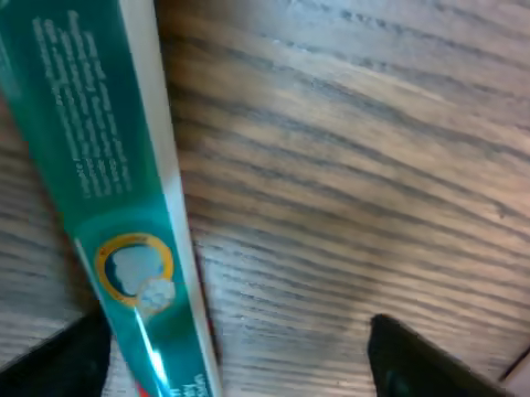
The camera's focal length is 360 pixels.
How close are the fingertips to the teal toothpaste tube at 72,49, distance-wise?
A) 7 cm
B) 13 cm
A)
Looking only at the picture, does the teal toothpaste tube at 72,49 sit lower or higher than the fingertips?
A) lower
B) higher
B)
